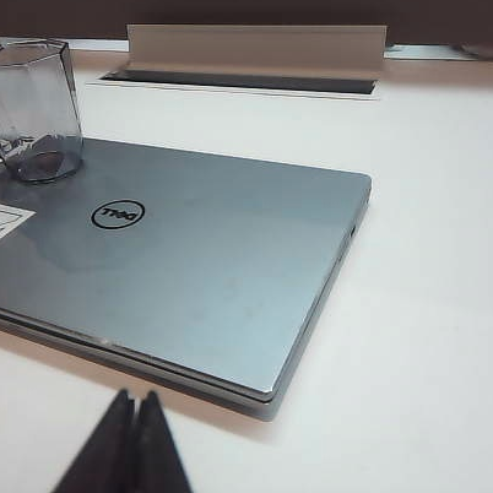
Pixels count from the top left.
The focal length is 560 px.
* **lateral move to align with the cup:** left 14 centimeters
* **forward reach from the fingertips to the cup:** 35 centimeters
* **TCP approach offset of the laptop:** 21 centimeters
